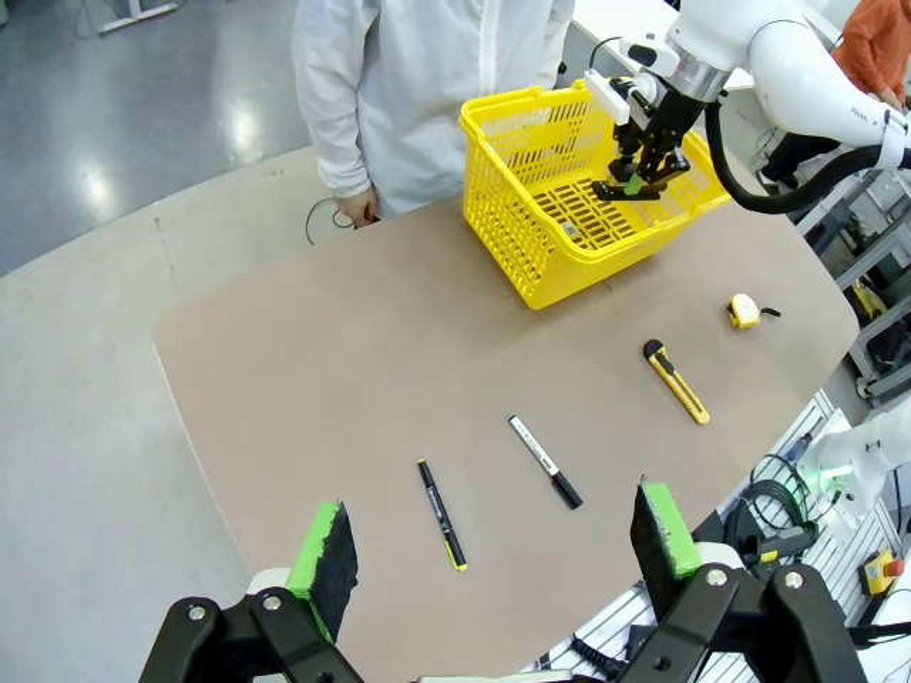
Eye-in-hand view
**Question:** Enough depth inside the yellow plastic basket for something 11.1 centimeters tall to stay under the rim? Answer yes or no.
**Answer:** yes

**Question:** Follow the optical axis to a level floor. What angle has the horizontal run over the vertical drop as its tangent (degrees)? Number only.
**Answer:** 28

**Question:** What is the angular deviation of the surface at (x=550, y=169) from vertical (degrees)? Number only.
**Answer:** 7

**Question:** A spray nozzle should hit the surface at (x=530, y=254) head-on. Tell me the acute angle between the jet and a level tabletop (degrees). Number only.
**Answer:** 7

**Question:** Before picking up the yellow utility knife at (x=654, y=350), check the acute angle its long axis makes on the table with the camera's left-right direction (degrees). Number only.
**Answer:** 57

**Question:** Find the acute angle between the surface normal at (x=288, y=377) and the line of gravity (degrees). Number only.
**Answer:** 0

